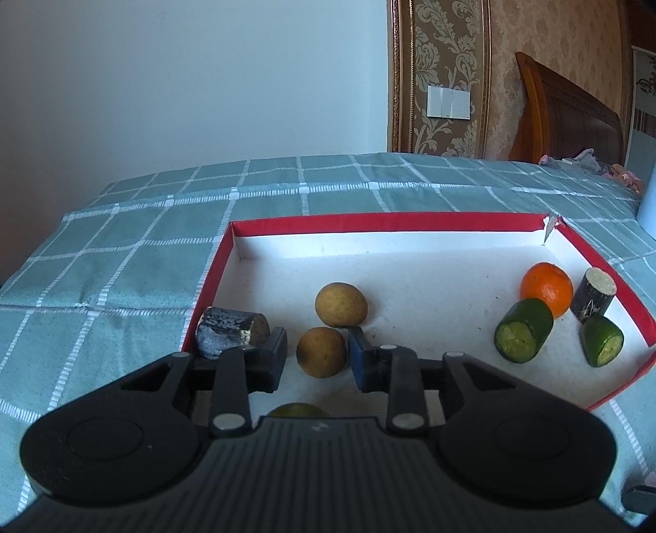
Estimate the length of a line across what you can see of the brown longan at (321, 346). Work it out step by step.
Physical size ≈ 2.6 cm
Edges: (321, 326), (321, 378)
Apparent size = 378 − 326 = 52 px
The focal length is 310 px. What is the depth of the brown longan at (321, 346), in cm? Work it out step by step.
Depth = focal length × physical size ÷ apparent size = 310 × 2.6 ÷ 52 = 15.5 cm
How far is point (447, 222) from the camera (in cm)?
24.8
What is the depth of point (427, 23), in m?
0.592
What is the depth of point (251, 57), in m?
0.587
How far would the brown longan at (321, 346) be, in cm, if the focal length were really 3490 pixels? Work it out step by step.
Depth = focal length × physical size ÷ apparent size = 3490 × 2.6 ÷ 52 = 174.5 cm
